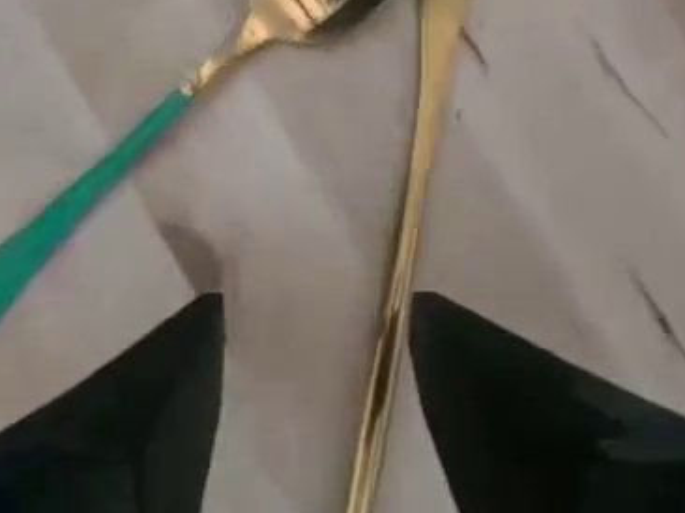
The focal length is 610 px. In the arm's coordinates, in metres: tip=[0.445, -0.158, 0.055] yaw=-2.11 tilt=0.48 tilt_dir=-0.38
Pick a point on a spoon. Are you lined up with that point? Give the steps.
Spoon: pixel (154, 131)
Going straight down, the gripper lands at: (315, 303)
Error right in the image ≈ -0.044 m
Error up in the image ≈ 0.047 m
Image right, in the arm's axes = (cos(yaw), sin(yaw)) = (cos(-2.11), sin(-2.11)) = (-0.513, -0.858)
Image up, in the arm's axes = (-sin(yaw), cos(yaw)) = (0.858, -0.513)
Move = error right × image right + error up × image up = -0.044 × (-0.513, -0.858) + 0.047 × (0.858, -0.513) = (0.063, 0.014) m
New position = tip + move = (0.445, -0.158) + (0.063, 0.014) = (0.508, -0.144) m
Length of the move = √(0.063² + 0.014²) = 0.065 m
Lined up (within 0.02 m)? 0.065 ≥ 0.02, so no
